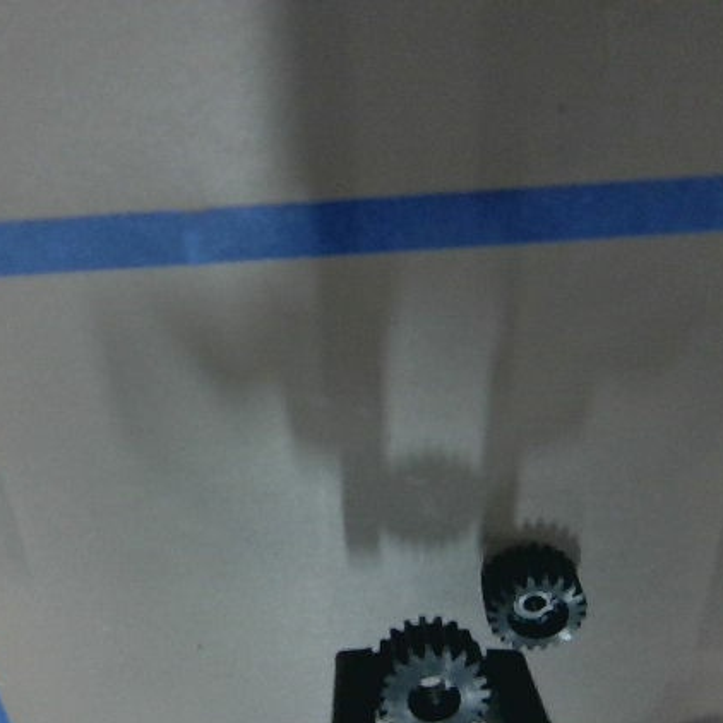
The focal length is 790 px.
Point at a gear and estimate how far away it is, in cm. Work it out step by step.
Pixel: (434, 684)
Edges: (384, 680), (483, 680)
Apparent span = 483 − 384 = 99 px
Physical span ≈ 1.8 cm
Depth = focal length × physical span ÷ apparent span = 790 × 1.8 ÷ 99 = 14.4 cm
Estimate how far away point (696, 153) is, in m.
0.133
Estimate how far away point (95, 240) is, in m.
0.139
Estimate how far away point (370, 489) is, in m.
0.166
